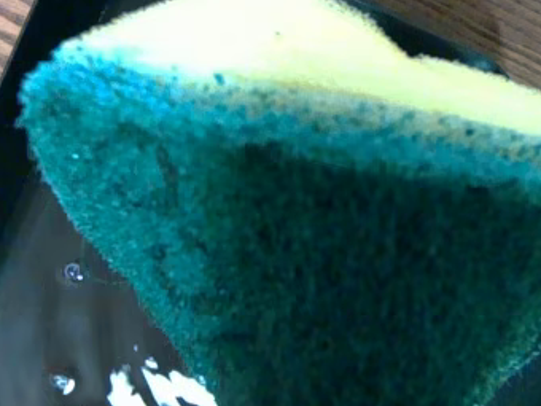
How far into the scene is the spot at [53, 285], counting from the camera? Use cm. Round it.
Around 25 cm.
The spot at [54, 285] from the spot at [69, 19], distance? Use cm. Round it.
11 cm or so.
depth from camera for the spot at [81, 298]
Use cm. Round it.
I'd estimate 25 cm.
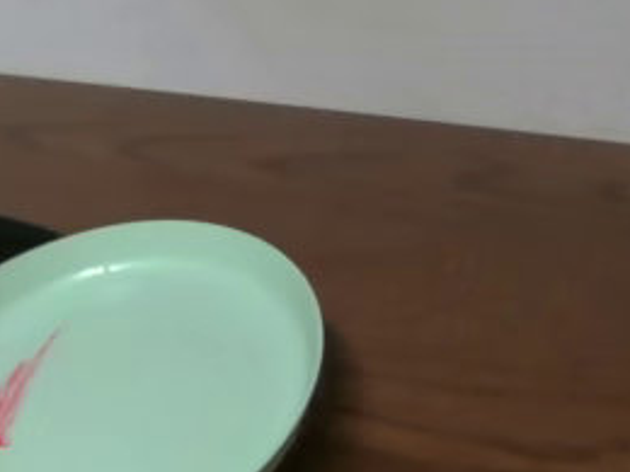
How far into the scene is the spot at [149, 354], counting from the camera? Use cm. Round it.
Around 34 cm.
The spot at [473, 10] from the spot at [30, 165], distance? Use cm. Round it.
33 cm or so.
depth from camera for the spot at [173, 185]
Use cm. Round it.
I'd estimate 51 cm.
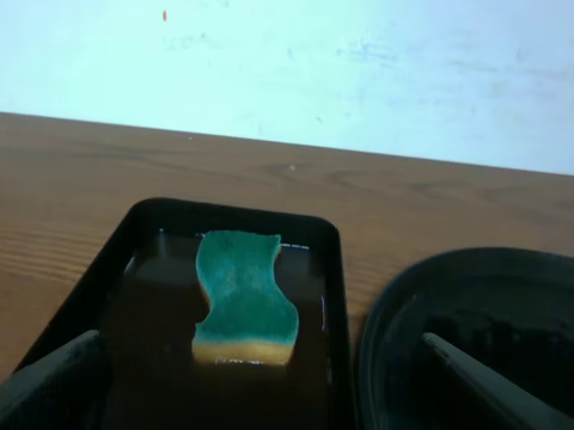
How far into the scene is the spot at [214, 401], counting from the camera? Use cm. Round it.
Around 24 cm.
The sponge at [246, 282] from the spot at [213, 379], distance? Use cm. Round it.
7 cm or so.
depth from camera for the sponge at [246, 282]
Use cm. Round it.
I'd estimate 29 cm.
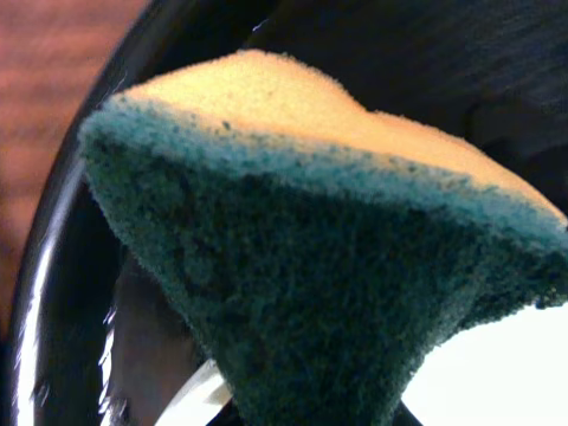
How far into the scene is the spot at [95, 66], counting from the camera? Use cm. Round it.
Around 12 cm.
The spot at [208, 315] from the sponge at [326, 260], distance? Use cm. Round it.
2 cm or so.
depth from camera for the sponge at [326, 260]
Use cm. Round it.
I'd estimate 5 cm.
